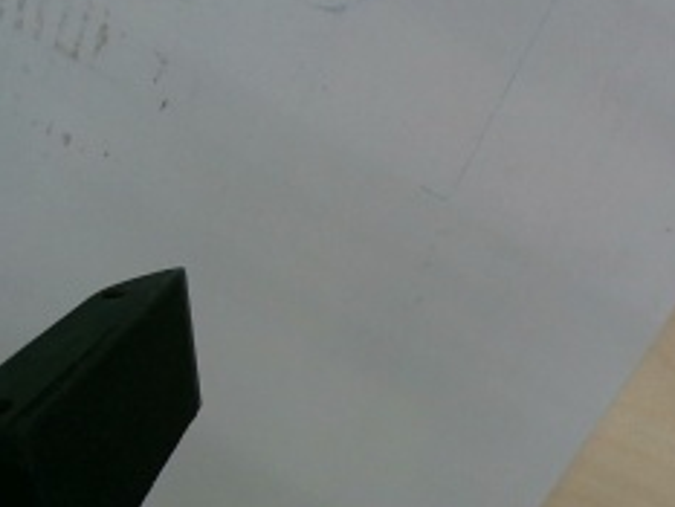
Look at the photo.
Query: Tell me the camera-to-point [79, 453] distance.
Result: 7.0 centimeters
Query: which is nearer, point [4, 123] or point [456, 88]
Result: point [456, 88]
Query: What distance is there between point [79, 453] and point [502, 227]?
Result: 27.8 centimeters
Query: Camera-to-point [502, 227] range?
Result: 32.2 centimeters
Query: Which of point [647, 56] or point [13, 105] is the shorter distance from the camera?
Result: point [647, 56]
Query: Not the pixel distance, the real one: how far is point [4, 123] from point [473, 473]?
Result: 32.8 centimeters
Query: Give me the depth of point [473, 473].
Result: 35.2 centimeters
